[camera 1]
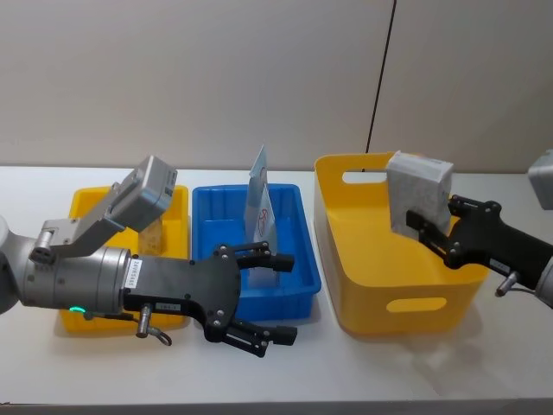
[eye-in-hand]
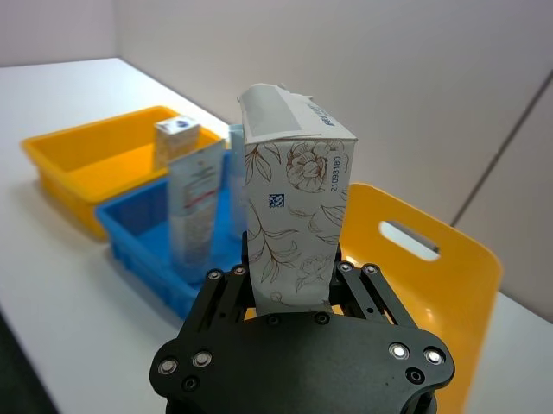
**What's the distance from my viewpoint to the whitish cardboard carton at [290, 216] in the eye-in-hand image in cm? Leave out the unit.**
12.0

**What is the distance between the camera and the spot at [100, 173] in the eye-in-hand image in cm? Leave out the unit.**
54.9

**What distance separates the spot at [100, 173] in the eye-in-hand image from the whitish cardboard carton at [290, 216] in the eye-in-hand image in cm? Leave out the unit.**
52.3

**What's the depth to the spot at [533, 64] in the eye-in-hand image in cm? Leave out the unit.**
35.8

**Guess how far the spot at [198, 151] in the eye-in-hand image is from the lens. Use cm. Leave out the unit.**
31.8

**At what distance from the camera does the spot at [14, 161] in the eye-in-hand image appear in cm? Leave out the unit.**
54.1

